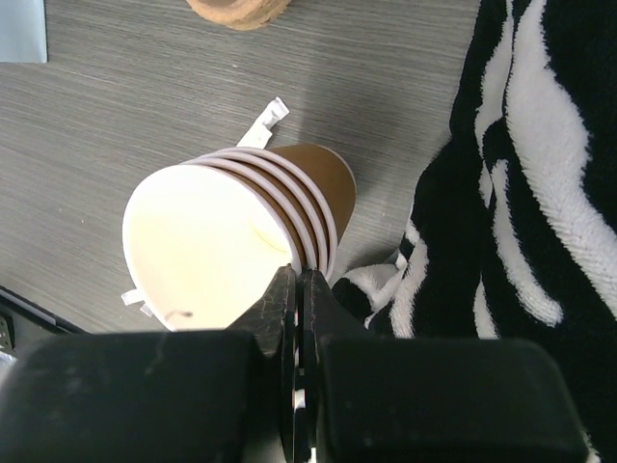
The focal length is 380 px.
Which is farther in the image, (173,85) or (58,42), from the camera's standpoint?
(58,42)

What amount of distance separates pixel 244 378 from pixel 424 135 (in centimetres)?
24.4

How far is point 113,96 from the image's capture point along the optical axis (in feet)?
1.12

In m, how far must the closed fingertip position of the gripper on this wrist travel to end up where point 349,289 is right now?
0.13

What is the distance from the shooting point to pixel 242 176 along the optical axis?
144 mm

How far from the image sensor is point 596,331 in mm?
107

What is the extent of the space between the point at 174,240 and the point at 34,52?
11.61 inches

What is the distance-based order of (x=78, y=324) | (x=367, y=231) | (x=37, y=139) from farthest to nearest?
1. (x=78, y=324)
2. (x=37, y=139)
3. (x=367, y=231)

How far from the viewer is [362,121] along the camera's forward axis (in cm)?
26.4

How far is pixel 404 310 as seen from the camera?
7.09 inches

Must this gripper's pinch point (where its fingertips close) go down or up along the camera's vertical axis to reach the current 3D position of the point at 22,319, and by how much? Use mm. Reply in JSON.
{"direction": "down", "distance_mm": 115}

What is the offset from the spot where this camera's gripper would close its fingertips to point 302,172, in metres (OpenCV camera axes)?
(-0.001, -0.044, 0.015)

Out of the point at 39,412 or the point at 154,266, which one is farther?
the point at 154,266

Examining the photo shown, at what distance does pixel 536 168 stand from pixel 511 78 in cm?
4.6

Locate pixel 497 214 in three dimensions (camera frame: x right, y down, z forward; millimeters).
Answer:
(73, -6, 146)

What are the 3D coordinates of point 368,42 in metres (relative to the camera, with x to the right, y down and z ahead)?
(0.038, -0.122, 0.244)

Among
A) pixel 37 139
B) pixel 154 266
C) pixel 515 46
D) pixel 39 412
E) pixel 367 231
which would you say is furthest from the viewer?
pixel 37 139

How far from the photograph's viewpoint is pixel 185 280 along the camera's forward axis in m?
0.19

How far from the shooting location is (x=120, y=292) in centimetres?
44.3

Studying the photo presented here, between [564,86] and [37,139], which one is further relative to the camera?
[37,139]

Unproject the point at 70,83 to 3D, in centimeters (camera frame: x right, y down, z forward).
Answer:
(-22.7, -14.0, 35.4)

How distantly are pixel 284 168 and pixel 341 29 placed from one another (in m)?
0.14

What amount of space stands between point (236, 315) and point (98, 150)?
0.922 ft

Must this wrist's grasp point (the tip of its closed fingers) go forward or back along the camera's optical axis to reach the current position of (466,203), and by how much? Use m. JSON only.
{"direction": "forward", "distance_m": 0.048}

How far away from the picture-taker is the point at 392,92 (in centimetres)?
24.9

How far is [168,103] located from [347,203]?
0.636 feet

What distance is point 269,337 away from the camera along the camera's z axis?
0.08 metres
